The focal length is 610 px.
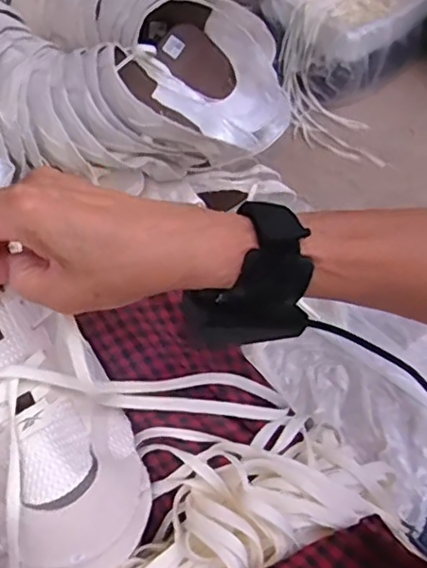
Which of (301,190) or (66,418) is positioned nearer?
(66,418)

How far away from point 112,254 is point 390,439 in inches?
25.82

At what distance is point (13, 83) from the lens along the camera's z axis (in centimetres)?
71.7

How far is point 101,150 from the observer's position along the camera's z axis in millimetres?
734

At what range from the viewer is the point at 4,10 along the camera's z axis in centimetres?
76.5

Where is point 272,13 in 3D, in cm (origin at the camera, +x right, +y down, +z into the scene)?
(12.6, -59.1, 132.5)

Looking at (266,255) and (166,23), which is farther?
(166,23)

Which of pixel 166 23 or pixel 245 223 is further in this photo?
pixel 166 23

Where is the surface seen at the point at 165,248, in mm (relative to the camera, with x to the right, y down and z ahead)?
(-24, -18, 301)

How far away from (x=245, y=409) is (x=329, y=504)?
75 millimetres

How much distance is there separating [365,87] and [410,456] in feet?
2.573

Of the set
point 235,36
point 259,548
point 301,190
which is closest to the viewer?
point 259,548

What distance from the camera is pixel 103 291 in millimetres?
306

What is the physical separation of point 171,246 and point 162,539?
209 millimetres

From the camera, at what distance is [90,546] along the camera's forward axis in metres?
0.355

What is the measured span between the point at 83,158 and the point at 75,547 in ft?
1.632

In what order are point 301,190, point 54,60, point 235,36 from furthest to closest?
point 301,190 > point 235,36 > point 54,60

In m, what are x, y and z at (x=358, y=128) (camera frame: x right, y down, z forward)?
(0.301, -0.332, 1.316)

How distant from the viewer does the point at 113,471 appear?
381 millimetres

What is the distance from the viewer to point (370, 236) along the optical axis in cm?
32.6

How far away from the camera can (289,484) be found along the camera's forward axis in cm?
38.6

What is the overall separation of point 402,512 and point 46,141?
24.91 inches

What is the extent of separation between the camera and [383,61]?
131.2cm
